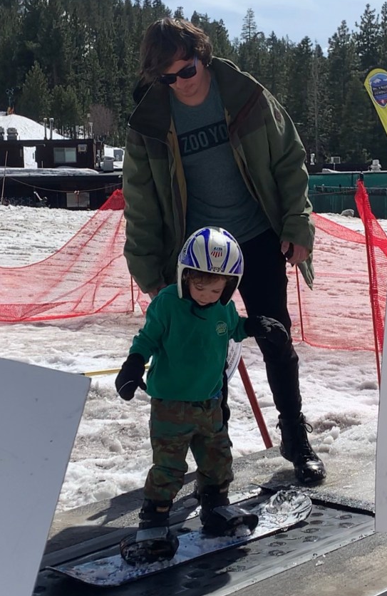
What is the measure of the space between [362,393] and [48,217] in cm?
1377

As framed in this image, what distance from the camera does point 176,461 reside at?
3.04 metres

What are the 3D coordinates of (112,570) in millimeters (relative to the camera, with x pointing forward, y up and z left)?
(2851, -863, 255)

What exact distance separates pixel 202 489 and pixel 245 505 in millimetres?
327

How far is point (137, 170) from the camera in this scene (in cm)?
365

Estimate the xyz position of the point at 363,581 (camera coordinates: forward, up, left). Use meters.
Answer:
(2.64, -0.83, -0.50)

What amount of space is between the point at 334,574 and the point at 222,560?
1.29 ft

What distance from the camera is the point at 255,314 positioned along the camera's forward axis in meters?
3.64

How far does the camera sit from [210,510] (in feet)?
10.4

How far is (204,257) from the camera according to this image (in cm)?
296

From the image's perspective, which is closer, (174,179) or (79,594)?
(79,594)

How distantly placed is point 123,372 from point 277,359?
1053 mm

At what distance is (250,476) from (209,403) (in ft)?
2.79

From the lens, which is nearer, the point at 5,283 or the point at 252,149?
the point at 252,149

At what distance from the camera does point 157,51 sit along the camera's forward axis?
10.8 ft

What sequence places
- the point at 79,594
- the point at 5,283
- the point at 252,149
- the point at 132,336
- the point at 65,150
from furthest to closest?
1. the point at 65,150
2. the point at 5,283
3. the point at 132,336
4. the point at 252,149
5. the point at 79,594

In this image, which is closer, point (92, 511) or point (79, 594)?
point (79, 594)

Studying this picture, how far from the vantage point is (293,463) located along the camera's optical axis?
12.5 ft

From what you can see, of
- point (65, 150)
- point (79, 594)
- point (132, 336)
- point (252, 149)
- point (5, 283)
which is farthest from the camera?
point (65, 150)

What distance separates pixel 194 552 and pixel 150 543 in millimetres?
179

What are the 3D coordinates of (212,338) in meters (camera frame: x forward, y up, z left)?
(3.05, -0.14, -0.06)

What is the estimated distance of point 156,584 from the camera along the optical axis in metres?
2.75

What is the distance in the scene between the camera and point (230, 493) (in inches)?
141
